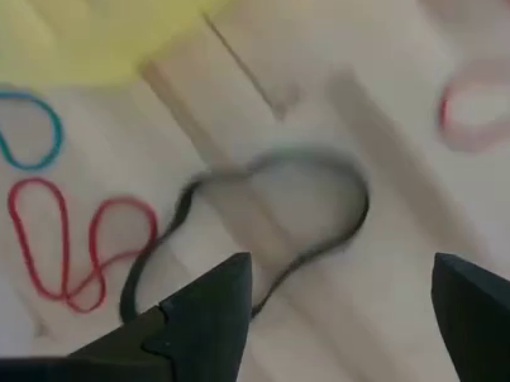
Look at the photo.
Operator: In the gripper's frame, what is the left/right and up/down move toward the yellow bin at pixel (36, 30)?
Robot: left: 15.5 centimeters, then up: 6.6 centimeters
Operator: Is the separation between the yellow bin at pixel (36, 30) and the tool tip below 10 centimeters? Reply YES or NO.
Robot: NO
